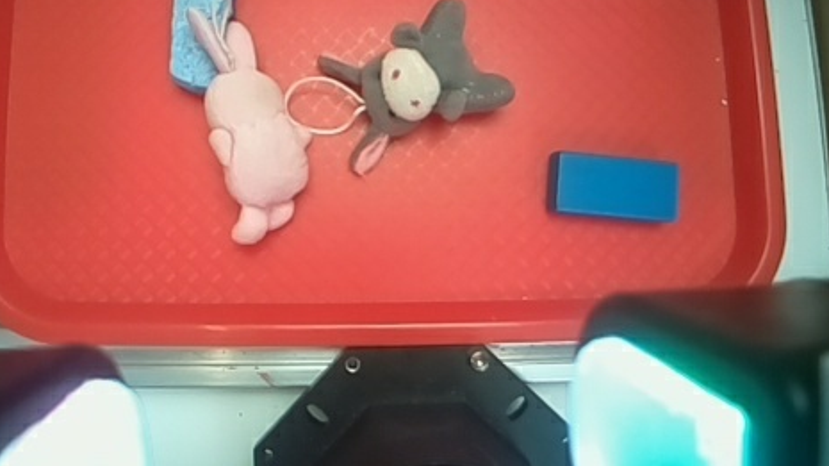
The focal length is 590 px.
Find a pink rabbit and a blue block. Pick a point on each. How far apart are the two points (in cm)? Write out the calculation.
Pink rabbit: pixel (252, 140), depth ~ 27.1 cm
Blue block: pixel (610, 184), depth ~ 29.3 cm
Gap across the image ~ 17.6 cm
Depth gap = 29.3 - 27.1 = 2.2 cm
Straight-line distance = sqrt(gap across the image**2 + depth gap**2) = sqrt(17.6**2 + 2.2**2) = 17.7 cm
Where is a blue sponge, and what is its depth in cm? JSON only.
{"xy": [191, 58], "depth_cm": 29.3}
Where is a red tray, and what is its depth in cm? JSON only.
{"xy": [361, 293], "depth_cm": 29.6}
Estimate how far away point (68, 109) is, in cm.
30.3
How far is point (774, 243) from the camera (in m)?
0.293
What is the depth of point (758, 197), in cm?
29.8
